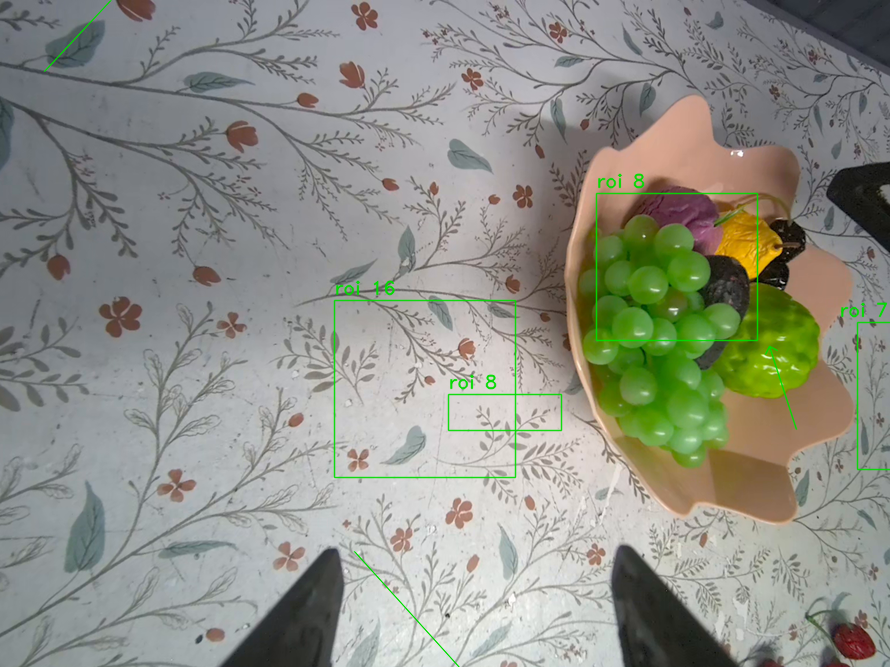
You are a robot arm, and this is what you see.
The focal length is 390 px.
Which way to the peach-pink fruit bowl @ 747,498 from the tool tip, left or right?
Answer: right
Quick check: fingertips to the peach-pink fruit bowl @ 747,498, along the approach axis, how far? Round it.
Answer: roughly 12 cm
